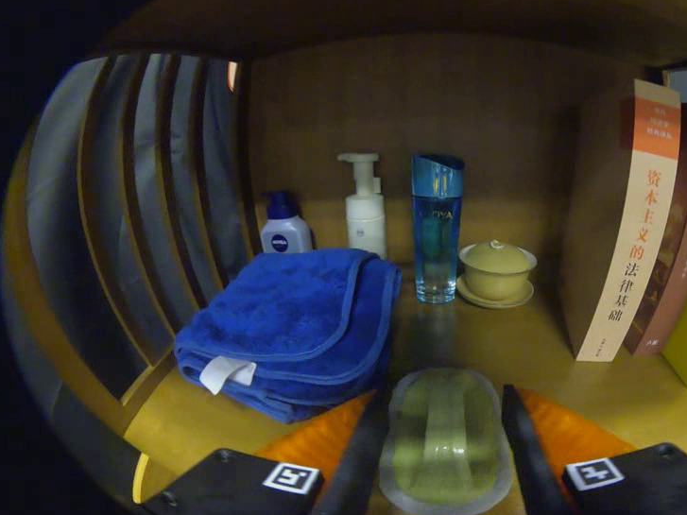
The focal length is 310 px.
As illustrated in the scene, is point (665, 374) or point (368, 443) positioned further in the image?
point (665, 374)

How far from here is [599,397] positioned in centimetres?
15.9

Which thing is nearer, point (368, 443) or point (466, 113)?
point (368, 443)

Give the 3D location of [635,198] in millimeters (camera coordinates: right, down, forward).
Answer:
(193, -53, 138)

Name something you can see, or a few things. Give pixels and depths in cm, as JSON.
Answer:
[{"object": "folded blue towel", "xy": [296, 327], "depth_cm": 22.6}, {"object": "wooden table", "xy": [546, 355], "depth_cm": 22.5}, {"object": "saucer", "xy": [496, 301], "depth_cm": 30.6}, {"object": "tall blue bottle", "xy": [436, 228], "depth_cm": 31.6}, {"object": "white pump bottle", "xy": [365, 204], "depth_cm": 35.6}, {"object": "blue cap", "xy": [280, 207], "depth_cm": 39.1}]

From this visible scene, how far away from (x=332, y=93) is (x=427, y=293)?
31.3cm

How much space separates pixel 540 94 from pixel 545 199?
158 millimetres

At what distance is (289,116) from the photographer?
0.373m

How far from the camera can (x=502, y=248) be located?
31.1 centimetres

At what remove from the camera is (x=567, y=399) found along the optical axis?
0.171 meters

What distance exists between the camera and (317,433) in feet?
0.335

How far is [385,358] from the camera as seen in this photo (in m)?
0.238

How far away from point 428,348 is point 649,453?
0.243 m

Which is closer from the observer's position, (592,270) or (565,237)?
(592,270)

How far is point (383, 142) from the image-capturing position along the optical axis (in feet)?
1.157

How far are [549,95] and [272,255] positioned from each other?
38.7 centimetres

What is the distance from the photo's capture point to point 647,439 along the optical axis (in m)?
0.098

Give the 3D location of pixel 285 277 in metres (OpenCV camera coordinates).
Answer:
(-0.053, 0.020, 0.280)
